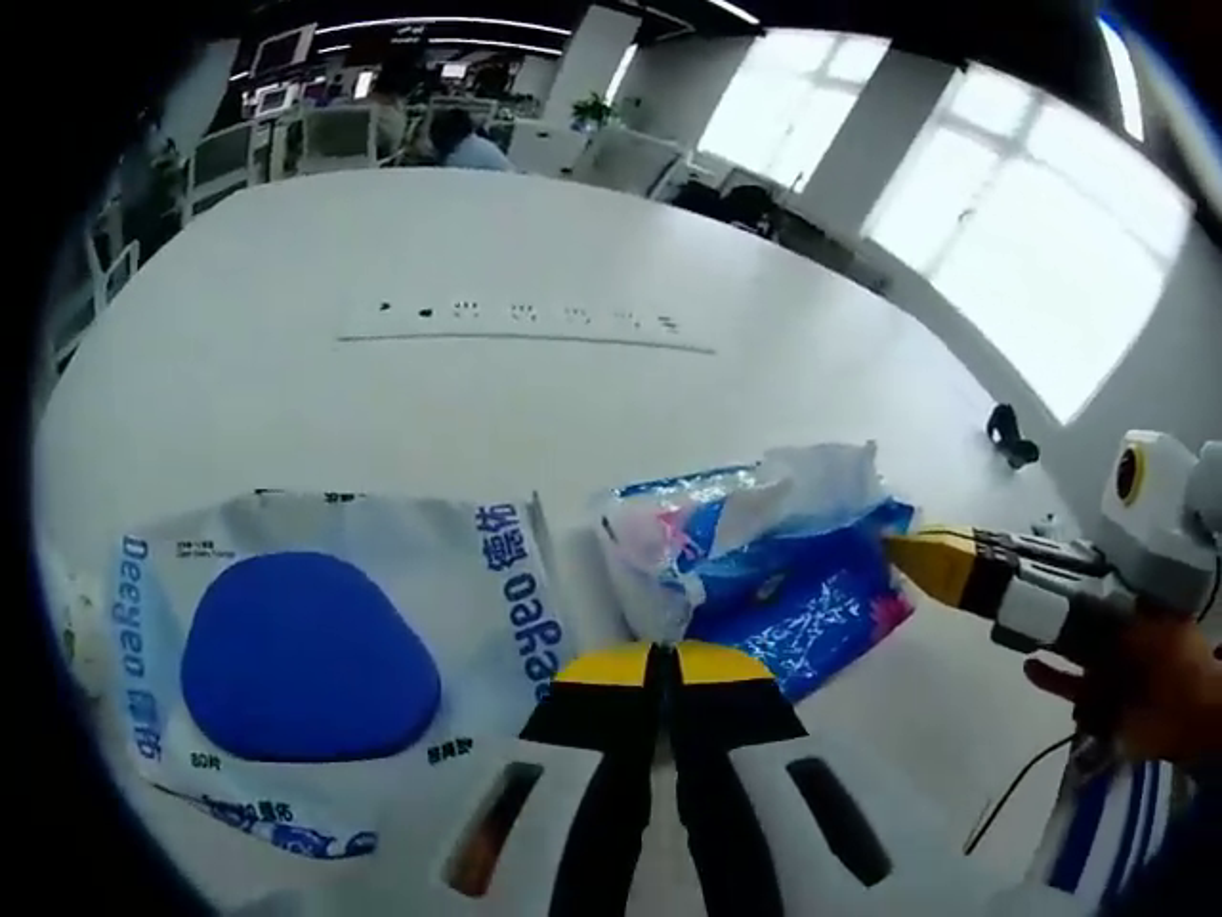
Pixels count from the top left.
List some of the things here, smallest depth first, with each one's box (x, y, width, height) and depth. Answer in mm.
1. white power strip: [338, 298, 378, 55]; 252 mm
2. office chair: [573, 126, 114, 73]; 1213 mm
3. office chair: [720, 185, 57, 52]; 1968 mm
4. office chair: [670, 180, 52, 40]; 2059 mm

